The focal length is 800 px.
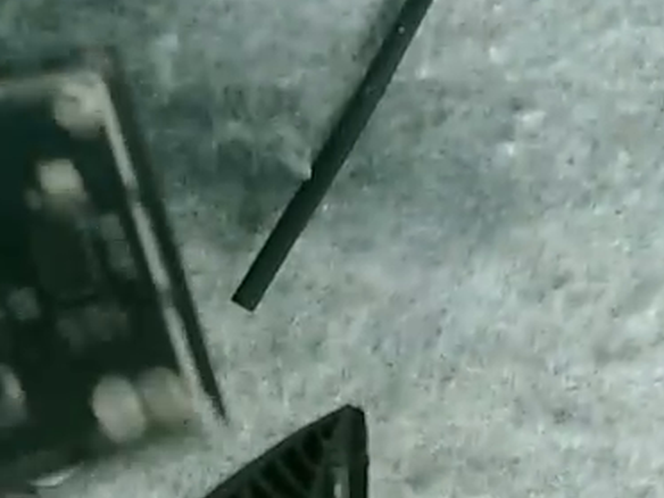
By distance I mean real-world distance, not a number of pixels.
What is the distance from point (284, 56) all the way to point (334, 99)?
0.014 m

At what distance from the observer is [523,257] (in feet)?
0.585

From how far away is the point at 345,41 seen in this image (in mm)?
182

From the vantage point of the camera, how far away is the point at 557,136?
177mm

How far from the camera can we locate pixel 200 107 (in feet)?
0.605

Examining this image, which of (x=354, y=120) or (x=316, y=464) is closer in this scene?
(x=316, y=464)

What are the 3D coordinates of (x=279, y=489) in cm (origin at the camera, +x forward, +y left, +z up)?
(10.7, 0.7, -3.2)

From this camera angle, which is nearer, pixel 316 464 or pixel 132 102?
pixel 316 464

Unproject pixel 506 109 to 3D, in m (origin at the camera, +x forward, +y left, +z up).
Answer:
(0.178, -0.039, 0.031)

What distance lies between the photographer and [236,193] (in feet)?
0.605

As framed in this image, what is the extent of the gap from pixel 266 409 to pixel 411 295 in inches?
1.67

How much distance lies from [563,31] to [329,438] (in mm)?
110

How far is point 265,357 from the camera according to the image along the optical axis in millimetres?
186

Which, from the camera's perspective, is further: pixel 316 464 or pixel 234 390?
pixel 234 390

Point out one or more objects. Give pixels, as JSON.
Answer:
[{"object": "black circuit board", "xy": [2, 268]}]

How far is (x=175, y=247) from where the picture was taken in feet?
0.611

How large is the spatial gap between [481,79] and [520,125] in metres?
0.014

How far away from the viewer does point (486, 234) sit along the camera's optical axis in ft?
0.587
